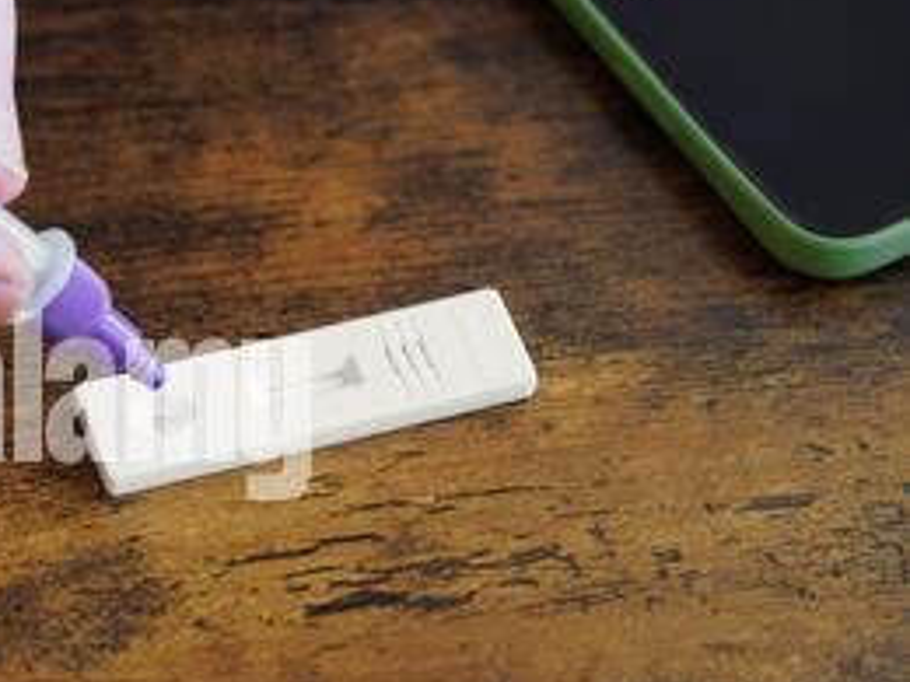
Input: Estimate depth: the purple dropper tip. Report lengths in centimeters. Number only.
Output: 40.0
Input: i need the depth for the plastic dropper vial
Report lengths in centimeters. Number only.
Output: 38.9
